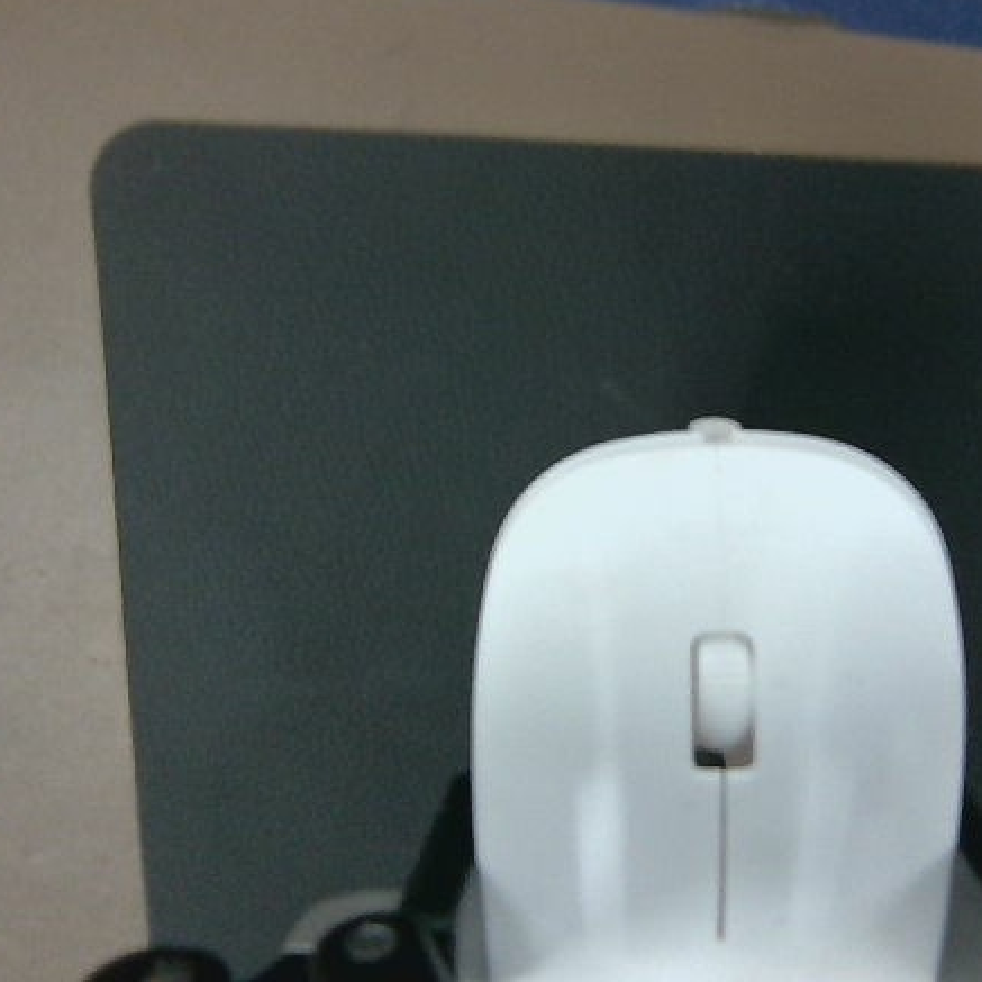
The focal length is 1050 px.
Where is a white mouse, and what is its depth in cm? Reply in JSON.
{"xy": [720, 666], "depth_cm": 12.0}
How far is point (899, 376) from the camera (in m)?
0.174
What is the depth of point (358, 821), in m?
0.196
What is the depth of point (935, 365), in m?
0.173
